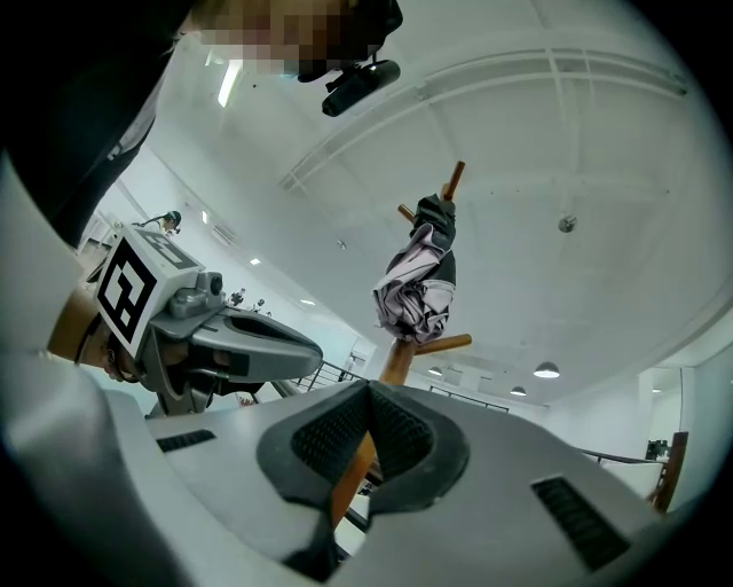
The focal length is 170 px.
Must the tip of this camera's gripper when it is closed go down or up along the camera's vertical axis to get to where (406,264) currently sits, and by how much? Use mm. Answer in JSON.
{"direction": "up", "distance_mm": 85}

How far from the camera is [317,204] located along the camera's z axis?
3.184m

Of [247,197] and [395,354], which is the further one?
[247,197]

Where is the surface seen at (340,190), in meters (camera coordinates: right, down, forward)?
(-0.461, -1.783, 2.705)

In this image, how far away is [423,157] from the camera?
1.743 meters

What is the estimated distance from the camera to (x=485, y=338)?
4.342 metres

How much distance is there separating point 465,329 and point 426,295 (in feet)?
17.325

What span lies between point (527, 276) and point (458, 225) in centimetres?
152.4

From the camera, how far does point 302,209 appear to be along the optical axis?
127.02 inches

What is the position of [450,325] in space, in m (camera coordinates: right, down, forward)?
(2.454, 0.909, 4.767)

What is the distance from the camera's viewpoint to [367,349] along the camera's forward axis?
19.950ft

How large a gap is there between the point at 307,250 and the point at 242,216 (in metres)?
1.521

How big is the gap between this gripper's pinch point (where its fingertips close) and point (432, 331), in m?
0.098

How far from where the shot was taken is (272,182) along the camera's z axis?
2.781 metres

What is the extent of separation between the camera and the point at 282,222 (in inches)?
125.01

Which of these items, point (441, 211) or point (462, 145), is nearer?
point (441, 211)

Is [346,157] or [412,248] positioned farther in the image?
[346,157]

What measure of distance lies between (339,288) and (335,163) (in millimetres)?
2744

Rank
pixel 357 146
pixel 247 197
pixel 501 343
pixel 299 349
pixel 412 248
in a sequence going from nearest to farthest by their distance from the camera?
pixel 299 349, pixel 412 248, pixel 357 146, pixel 247 197, pixel 501 343

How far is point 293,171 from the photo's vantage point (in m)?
2.475

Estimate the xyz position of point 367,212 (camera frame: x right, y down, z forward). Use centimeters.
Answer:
(-0.7, -145.2, 290.5)

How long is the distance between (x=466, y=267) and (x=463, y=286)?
1.794ft

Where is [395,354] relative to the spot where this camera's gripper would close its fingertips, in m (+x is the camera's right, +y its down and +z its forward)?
(0.040, 0.019, 0.090)

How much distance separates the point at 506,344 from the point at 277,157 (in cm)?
676.0

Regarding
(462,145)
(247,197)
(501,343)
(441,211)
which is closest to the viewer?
(441,211)

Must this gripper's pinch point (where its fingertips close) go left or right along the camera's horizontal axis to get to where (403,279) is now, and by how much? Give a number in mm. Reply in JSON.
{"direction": "right", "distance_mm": 42}

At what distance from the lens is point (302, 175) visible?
2.552 meters
